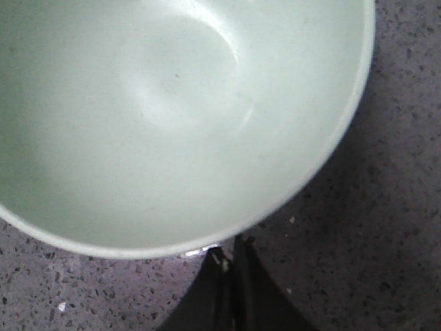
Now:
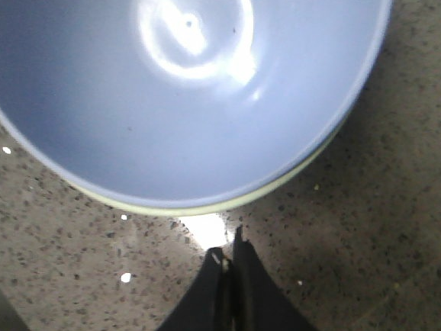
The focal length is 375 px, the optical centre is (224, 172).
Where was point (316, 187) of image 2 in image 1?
[291, 220]
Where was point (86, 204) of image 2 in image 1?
hidden
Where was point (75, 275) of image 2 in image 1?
[3, 299]
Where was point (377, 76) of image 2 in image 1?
[368, 100]
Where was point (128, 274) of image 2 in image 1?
[65, 303]
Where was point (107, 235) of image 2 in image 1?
[46, 255]
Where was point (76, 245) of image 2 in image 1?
[8, 264]
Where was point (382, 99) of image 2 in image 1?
[372, 126]
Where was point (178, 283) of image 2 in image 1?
[122, 318]
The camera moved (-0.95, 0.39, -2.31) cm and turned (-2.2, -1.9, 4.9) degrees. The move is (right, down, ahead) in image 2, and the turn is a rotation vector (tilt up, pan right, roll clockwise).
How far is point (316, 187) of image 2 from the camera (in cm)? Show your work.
Same point in image 1: (291, 220)
Lens distortion: small
With the camera's turn undone = (291, 220) rotated by (2.2, 1.9, -4.9) degrees = (307, 199)
Shift in y = 199 - 187 = 12 px
Pixels from centre = 199 - 172 = 27 px
Depth = (focal length * move down - pixels from centre * move ahead) / shift = (375 * 0.39 - 27 * (-2.31)) / 12 = (146.25 - (-62.37)) / 12 = 208.62 / 12 = 17.4 cm
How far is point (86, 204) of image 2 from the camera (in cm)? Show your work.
Same point in image 1: hidden, so can't triangulate
Depth by eye ≈ 19.1 cm
